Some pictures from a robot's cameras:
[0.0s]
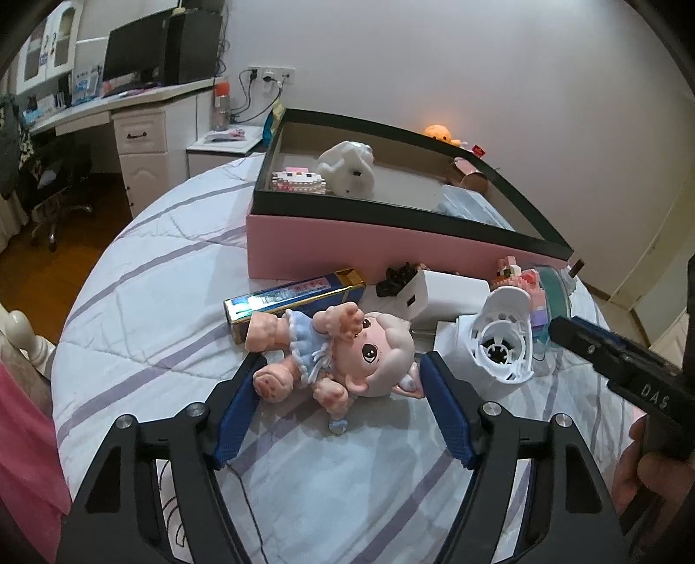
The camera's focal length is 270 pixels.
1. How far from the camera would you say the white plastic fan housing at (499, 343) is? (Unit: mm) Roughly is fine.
117 millimetres.
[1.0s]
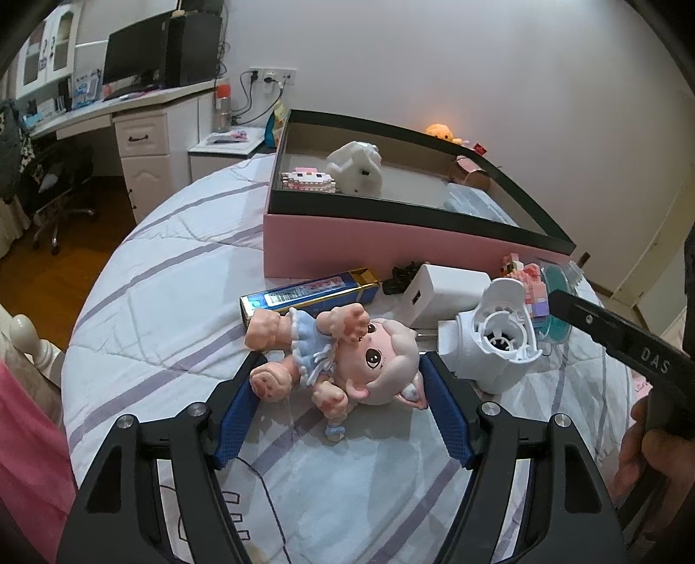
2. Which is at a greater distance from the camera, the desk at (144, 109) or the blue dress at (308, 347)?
The desk.
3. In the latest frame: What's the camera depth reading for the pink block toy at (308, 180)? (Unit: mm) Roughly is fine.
198 millimetres.
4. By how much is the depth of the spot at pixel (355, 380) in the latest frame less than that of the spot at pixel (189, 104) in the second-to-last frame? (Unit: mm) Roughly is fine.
697 millimetres.
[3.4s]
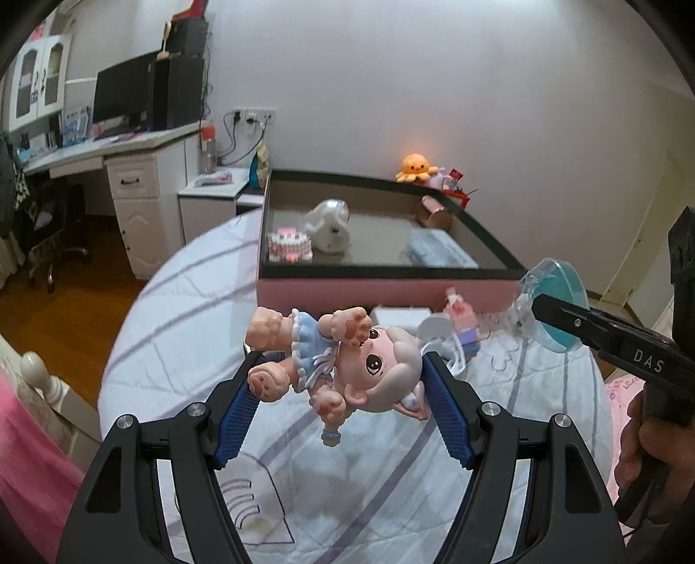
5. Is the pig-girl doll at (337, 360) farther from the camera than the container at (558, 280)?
No.
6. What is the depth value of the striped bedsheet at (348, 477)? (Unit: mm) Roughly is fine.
127 millimetres.
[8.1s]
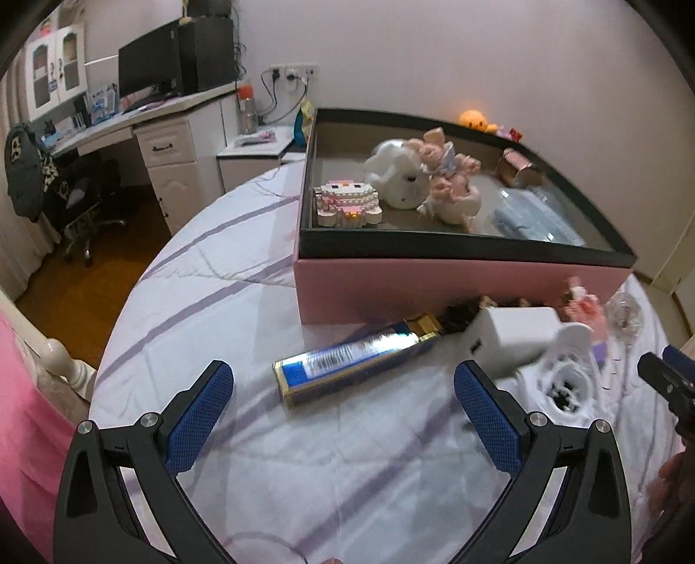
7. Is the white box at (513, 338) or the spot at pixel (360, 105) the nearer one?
The white box at (513, 338).
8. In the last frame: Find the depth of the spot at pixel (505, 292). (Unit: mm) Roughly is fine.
128 millimetres.
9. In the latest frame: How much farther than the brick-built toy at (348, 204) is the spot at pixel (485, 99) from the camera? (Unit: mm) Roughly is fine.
756 millimetres.
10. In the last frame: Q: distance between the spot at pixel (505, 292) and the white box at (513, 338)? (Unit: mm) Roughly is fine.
39 millimetres.
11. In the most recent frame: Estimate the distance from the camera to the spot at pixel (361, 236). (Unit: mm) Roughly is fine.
101 millimetres.
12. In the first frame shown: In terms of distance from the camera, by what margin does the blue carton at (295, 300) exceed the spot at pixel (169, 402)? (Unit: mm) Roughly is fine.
40 millimetres.
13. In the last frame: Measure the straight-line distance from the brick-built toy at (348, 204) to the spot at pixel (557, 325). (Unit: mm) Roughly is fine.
143 millimetres.
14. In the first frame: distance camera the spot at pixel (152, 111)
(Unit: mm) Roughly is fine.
649 millimetres.
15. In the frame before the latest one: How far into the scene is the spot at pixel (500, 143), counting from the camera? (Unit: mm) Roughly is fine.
1193 millimetres.
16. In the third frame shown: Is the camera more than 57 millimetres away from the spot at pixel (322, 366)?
Yes.
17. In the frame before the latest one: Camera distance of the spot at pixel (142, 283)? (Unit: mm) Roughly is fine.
1125 millimetres.
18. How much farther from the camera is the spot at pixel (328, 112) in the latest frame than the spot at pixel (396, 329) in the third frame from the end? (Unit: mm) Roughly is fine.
141 millimetres.
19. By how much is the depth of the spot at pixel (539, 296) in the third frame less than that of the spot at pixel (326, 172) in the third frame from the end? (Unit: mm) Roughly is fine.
79 millimetres.
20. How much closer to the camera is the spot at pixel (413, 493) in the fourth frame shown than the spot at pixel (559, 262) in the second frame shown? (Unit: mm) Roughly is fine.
113 millimetres.
